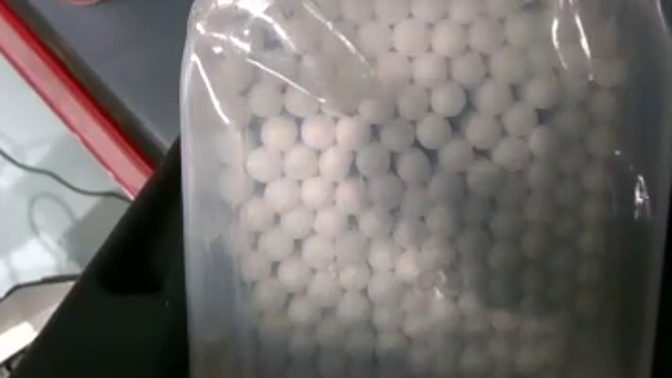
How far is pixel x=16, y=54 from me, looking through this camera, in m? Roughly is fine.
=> 0.28 m
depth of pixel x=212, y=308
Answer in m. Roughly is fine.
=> 0.09 m
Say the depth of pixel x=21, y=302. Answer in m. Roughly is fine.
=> 0.96 m
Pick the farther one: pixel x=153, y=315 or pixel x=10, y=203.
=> pixel x=10, y=203
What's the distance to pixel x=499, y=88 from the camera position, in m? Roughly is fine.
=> 0.08 m
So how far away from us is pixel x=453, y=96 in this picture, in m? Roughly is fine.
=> 0.08 m
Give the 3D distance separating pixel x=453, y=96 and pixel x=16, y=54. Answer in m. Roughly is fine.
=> 0.26 m
